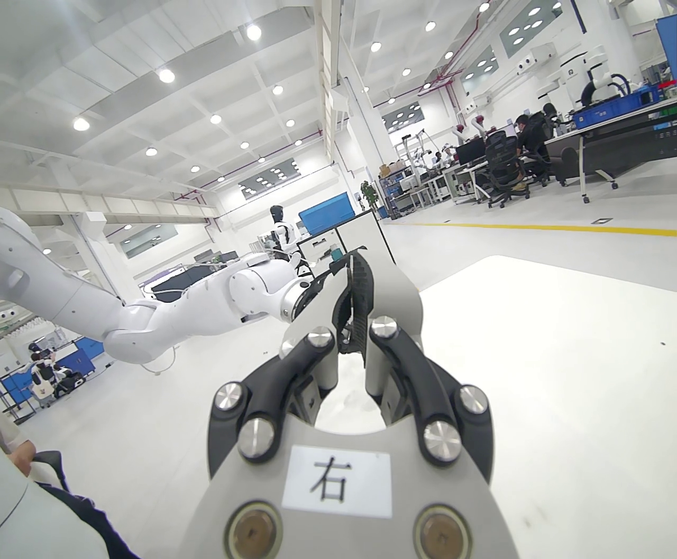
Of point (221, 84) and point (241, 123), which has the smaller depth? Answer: point (221, 84)
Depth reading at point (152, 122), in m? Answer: 3.56
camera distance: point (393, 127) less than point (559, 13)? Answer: no
